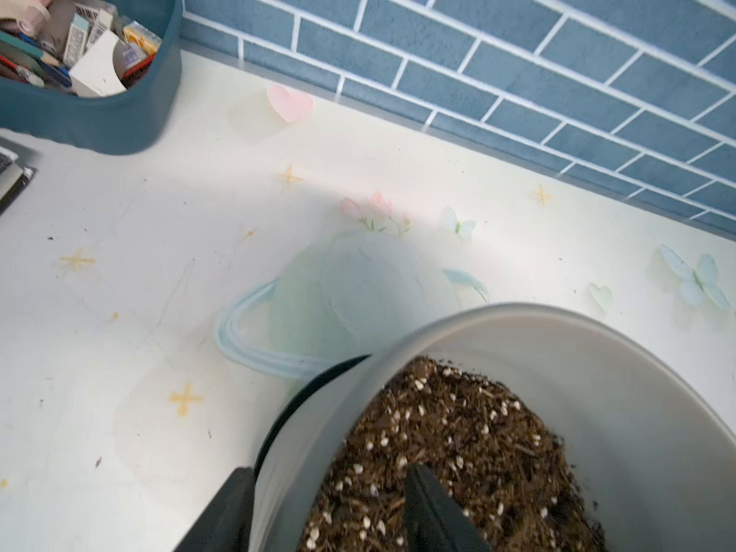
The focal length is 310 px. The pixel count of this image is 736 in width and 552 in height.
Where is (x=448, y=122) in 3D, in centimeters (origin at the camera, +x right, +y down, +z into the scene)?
(10.2, -18.9, 43.9)

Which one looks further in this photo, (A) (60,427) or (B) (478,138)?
(B) (478,138)

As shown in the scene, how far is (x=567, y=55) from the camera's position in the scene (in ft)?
1.21

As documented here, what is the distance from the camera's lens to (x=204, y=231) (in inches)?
10.48

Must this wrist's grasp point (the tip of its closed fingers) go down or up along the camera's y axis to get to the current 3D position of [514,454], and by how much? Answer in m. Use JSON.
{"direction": "down", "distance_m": 0.044}

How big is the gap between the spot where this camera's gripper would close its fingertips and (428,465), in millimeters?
113

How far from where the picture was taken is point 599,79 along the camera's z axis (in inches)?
15.35

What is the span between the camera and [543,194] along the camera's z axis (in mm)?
454

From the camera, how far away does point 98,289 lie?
219mm

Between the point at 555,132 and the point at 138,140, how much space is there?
48.5cm

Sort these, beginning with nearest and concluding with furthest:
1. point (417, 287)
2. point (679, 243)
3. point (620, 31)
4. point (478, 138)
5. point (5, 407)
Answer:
point (5, 407) < point (417, 287) < point (620, 31) < point (478, 138) < point (679, 243)

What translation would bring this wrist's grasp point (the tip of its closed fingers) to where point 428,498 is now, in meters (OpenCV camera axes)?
(0.027, -0.002, -0.012)

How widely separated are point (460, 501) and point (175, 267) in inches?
10.28

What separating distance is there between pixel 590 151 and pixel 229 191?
1.553 ft

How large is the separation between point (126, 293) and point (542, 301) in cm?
42.2

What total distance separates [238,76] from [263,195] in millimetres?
148

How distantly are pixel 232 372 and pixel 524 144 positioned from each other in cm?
46.1

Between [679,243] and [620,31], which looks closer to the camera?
[620,31]

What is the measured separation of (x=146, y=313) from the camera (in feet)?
0.74

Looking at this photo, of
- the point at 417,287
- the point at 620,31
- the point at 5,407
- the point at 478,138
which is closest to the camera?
the point at 5,407

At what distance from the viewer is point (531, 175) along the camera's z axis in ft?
1.50

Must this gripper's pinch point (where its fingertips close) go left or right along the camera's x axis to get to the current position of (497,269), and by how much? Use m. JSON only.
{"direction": "right", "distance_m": 0.157}

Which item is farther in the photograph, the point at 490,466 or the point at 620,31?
the point at 620,31

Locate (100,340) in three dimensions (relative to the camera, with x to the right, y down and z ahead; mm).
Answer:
(-203, 45, 207)

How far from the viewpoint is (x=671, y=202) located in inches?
21.34

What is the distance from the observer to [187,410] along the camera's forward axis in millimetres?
212

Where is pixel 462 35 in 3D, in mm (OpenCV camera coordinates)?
(95, -234, 353)
